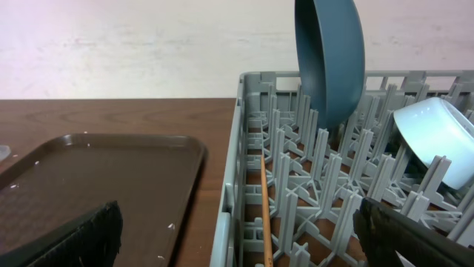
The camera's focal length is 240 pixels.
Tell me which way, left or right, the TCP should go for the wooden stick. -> right
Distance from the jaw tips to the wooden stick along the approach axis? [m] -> 0.146
